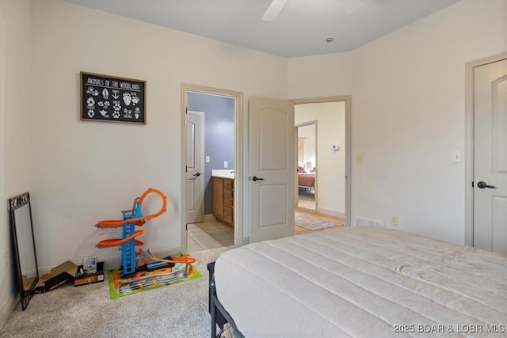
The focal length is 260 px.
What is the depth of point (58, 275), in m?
2.29
